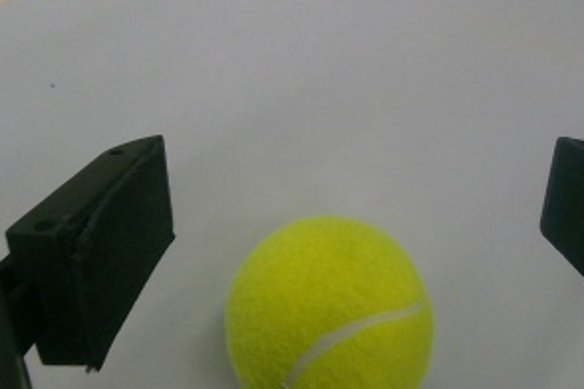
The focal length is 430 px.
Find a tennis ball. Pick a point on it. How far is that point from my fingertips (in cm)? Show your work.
Where the fingertips would meet: pixel (350, 158), depth ~ 11.2 cm
Tennis ball: pixel (330, 304), depth ~ 11.5 cm
Forward = object depth - fingertip depth = 11.5 - 11.2 = 0.3 cm
Right of the fingertips ~ -0.5 cm
Down from the fingertips ~ 3.9 cm
Total distance = sqrt(forward**2 + right**2 + down**2) = sqrt(0.3**2 + (-0.5)**2 + 3.9**2) = 3.9 cm
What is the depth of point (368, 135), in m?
0.22
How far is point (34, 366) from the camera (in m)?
0.13
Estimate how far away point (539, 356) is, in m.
0.19
